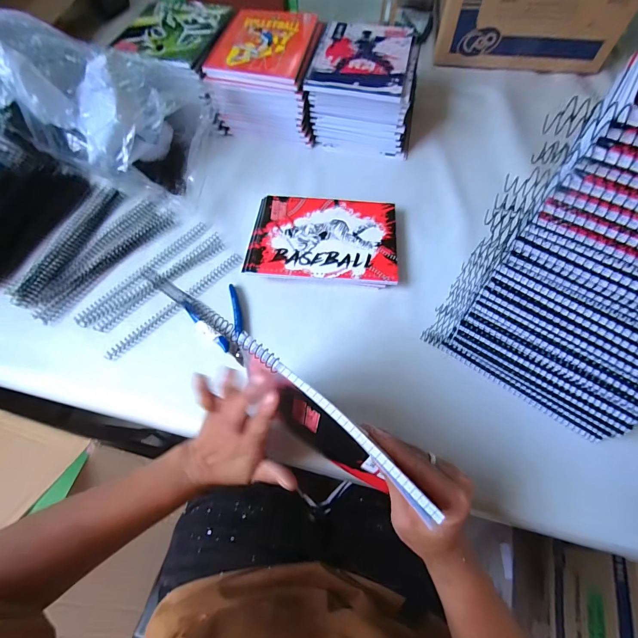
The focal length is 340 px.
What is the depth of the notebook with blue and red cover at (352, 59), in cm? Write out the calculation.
Edges: (314, 55), (409, 62)
Actual size ≈ 15.4 cm
Size in the image = √((409 − 314)² + (62 − 55)²) = 95 px
Depth = focal length × actual size / size in the image = 340 × 15.4 / 95 = 55.1 cm
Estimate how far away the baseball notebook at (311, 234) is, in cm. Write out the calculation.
Edges: (251, 235), (396, 246)
Actual size ≈ 21.5 cm
Size in the image = √((396 − 251)² + (246 − 235)²) = 145 px
Depth = focal length × actual size / size in the image = 340 × 21.5 / 145 = 50.4 cm
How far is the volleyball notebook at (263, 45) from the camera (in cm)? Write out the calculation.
Edges: (202, 71), (323, 25)
Actual size ≈ 21.5 cm
Size in the image = √((323 − 202)² + (71 − 25)²) = 129 px
Depth = focal length × actual size / size in the image = 340 × 21.5 / 129 = 56.7 cm
